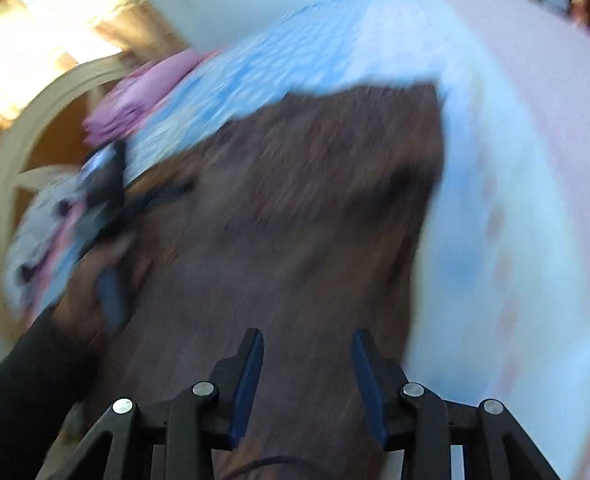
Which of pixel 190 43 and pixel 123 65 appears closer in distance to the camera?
pixel 123 65

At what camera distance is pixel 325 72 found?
1.323 feet

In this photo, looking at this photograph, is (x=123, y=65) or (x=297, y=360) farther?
(x=123, y=65)

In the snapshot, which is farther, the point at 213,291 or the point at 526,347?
the point at 213,291

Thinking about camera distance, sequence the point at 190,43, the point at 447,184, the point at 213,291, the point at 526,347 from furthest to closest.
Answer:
the point at 190,43 > the point at 213,291 > the point at 447,184 > the point at 526,347

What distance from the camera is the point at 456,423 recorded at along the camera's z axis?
58 mm

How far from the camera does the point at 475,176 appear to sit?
7.49 inches

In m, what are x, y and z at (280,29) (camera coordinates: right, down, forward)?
(-0.065, -0.817, 0.842)

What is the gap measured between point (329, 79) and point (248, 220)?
27.5cm

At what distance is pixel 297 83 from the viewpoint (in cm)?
42.7

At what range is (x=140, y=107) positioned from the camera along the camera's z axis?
3.001 ft

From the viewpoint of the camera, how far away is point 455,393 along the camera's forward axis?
4.79 inches

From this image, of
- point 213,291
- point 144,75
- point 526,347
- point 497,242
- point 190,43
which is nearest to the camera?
point 526,347

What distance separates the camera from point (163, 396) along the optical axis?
0.207m

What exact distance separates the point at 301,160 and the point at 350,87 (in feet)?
0.491

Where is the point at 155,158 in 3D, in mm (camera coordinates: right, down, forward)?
(-312, -188, 551)

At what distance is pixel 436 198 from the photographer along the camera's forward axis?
0.193 meters

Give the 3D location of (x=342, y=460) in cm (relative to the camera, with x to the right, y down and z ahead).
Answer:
(2.8, 13.2, 12.7)

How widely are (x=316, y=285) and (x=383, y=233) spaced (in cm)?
6.2

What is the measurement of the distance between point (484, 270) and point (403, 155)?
0.406 feet

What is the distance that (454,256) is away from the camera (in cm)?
16.5

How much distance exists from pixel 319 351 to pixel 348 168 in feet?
0.526

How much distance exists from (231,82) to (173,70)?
2.395 feet
